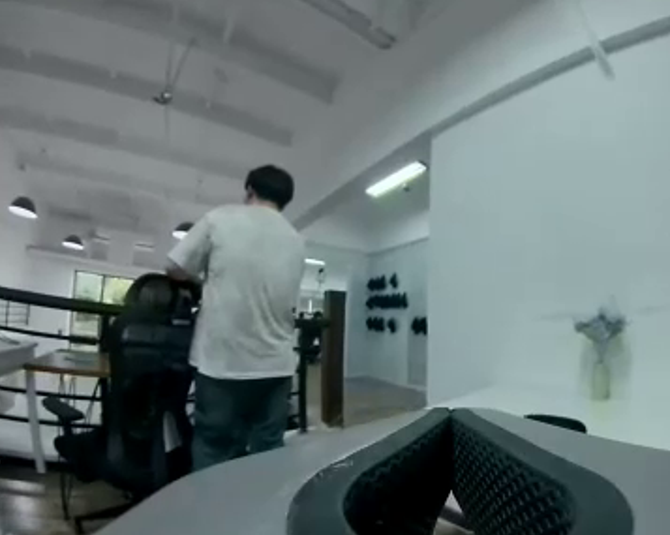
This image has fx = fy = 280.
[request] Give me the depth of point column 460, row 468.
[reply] Somewhere near 8.5 cm.
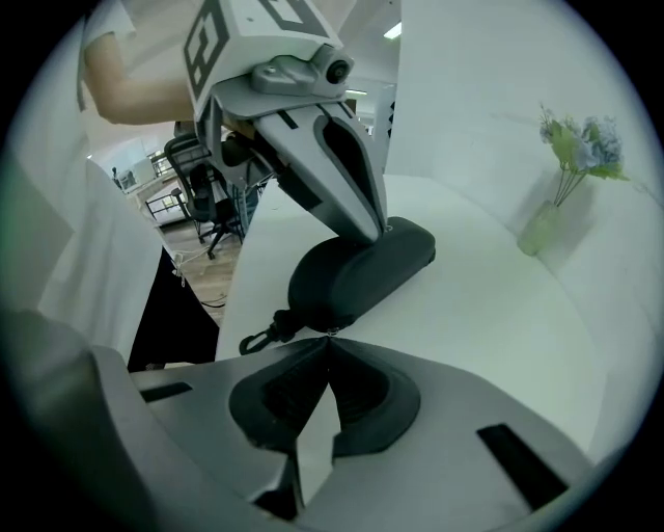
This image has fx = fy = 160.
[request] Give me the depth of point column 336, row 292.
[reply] Somewhere near 9.7 cm.
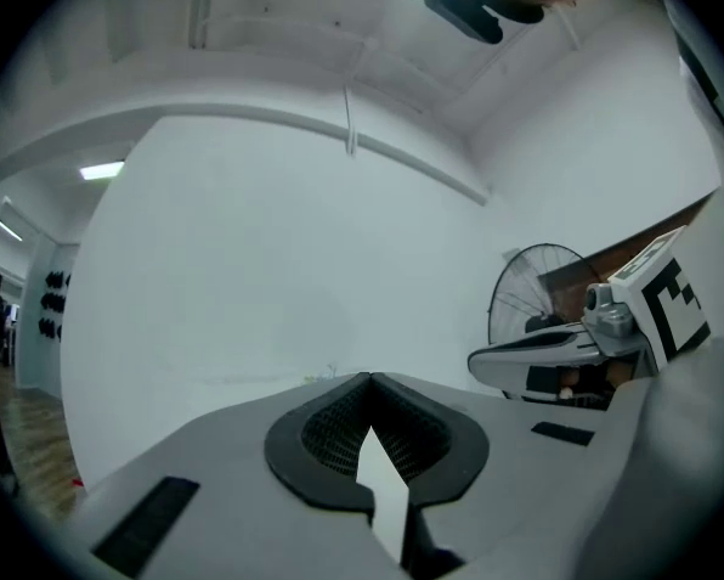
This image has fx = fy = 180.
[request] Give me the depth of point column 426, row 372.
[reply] Somewhere near 62.6 cm.
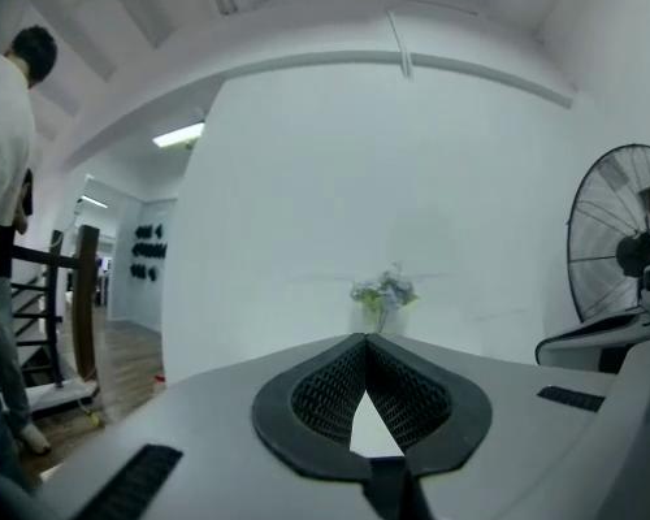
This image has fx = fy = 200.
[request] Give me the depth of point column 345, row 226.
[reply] Somewhere near 62.5 cm.
